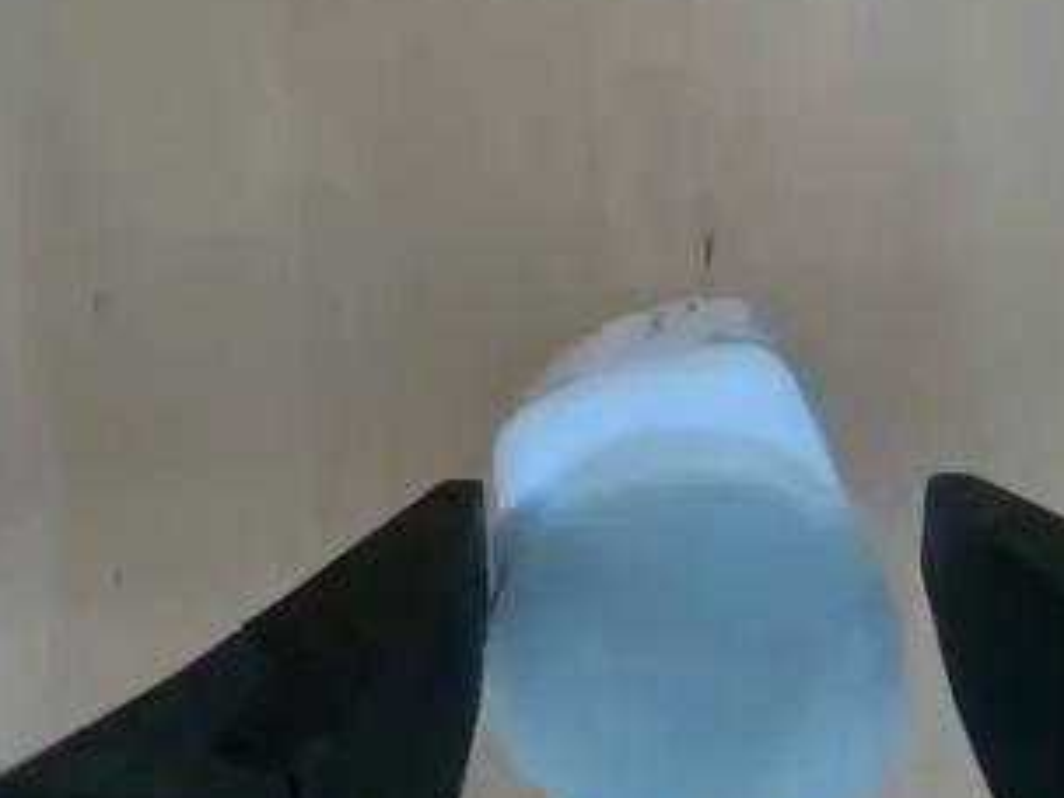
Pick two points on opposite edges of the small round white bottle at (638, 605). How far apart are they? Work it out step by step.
Actual size ≈ 3.7 cm
Endpoints: (488, 655), (867, 529)
Size in the image = √((867 - 488)² + (655 - 529)²) = 399 px
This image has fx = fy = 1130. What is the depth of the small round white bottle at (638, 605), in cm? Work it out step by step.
Depth = focal length · actual size / size in the image = 1130 · 3.7 / 399 = 10.5 cm
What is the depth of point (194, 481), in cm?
18.9
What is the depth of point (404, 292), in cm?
18.1
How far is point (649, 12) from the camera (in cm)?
17.1
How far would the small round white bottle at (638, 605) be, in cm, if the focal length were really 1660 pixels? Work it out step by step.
Depth = focal length · actual size / size in the image = 1660 · 3.7 / 399 = 15.4 cm
